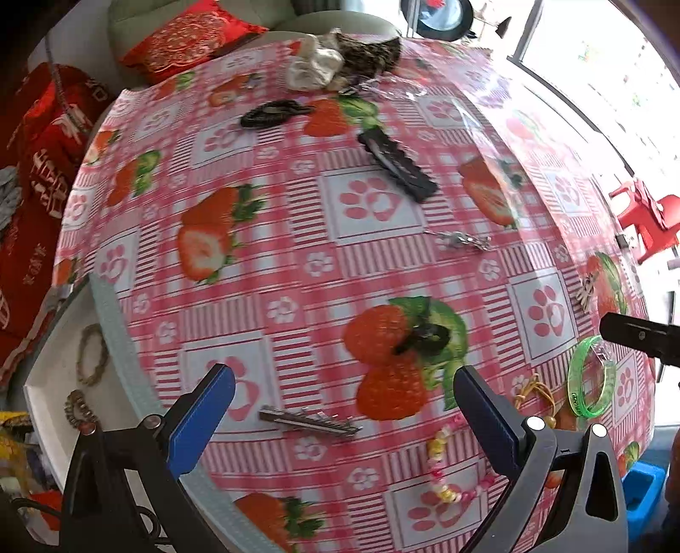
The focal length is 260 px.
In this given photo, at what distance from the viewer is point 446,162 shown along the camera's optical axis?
0.213 metres

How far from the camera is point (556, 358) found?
0.158 meters

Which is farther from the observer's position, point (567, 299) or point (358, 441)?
point (567, 299)

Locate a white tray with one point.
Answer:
(46, 353)

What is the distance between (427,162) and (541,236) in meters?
0.130

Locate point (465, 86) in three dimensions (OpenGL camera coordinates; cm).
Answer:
(17.9, 29.7, -26.4)

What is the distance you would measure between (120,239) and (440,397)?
320 mm

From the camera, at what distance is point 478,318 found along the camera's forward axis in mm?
170

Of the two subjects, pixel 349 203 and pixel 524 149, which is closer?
pixel 349 203

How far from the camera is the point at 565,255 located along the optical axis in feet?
0.607

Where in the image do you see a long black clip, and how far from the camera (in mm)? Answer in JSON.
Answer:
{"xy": [397, 164], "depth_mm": 200}

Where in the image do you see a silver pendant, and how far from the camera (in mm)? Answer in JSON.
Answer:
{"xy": [463, 240], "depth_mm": 180}

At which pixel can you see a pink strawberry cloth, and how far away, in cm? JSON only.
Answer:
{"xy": [297, 238], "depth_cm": 18.8}

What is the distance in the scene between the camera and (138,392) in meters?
0.130

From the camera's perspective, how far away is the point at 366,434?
149mm

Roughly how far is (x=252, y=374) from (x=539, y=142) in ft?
1.372

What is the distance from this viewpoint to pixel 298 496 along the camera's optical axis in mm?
136

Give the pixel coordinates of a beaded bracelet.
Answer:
(446, 472)

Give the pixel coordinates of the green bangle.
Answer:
(590, 383)

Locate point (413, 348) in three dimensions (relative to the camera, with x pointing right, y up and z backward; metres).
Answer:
(0.046, -0.038, -0.165)

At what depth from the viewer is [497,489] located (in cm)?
13.1

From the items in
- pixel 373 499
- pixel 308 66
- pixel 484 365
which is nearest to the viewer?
pixel 373 499

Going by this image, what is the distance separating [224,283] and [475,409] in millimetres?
174
